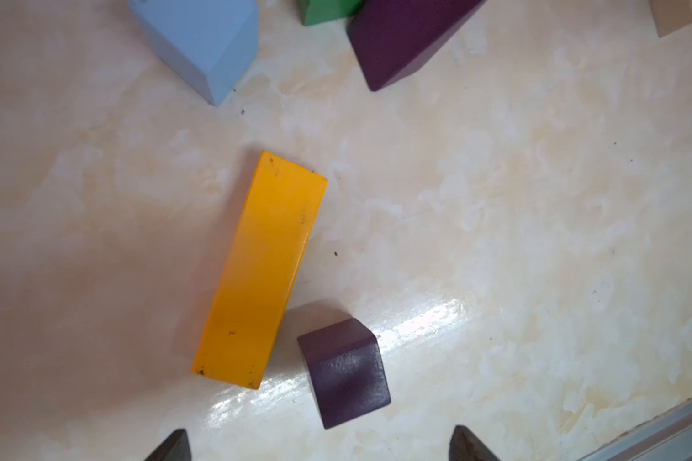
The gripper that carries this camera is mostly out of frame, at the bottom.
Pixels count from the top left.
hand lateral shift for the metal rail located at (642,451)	21.3 centimeters right
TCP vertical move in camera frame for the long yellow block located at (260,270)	up
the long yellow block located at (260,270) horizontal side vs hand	left
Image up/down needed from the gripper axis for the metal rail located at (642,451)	down
